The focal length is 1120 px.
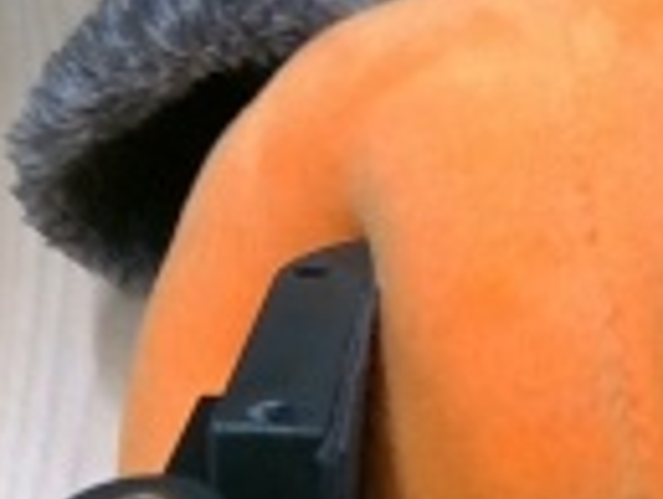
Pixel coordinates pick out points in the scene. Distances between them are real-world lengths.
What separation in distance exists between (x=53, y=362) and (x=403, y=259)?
6.50 inches

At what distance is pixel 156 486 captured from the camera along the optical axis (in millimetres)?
71

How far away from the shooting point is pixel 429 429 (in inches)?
3.22

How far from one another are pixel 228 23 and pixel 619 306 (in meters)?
0.091

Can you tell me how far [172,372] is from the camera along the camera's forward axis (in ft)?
0.392

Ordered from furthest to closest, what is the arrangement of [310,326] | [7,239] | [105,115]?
[7,239] → [105,115] → [310,326]

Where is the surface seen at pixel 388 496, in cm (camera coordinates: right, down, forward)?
(0.4, 1.8, 8.4)

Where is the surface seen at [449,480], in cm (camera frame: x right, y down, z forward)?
(0.9, 1.7, 8.0)

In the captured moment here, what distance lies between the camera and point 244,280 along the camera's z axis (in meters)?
0.113

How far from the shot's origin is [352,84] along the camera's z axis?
0.348 ft

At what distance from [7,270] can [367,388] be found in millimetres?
191

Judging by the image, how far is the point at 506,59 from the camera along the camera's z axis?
0.096m

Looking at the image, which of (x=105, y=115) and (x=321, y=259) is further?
(x=105, y=115)

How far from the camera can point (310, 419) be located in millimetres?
72

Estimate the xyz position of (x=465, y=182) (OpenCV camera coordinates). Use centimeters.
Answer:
(1.1, -0.5, 9.0)

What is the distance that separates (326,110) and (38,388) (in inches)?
5.81

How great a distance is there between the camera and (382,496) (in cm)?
8.4

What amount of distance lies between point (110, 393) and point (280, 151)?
0.436 ft

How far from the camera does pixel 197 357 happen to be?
0.116 metres

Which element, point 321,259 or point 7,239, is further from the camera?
point 7,239

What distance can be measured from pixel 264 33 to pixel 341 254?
66mm

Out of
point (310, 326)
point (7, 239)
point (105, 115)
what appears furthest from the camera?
point (7, 239)

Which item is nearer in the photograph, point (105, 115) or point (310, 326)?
point (310, 326)
